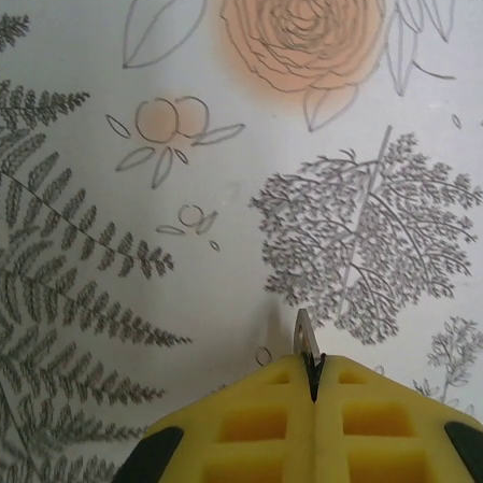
What is the current distance between the fingertips and the key located at (x=303, y=336)?
A: 86 millimeters B: 40 millimeters C: 8 millimeters D: 18 millimeters
D
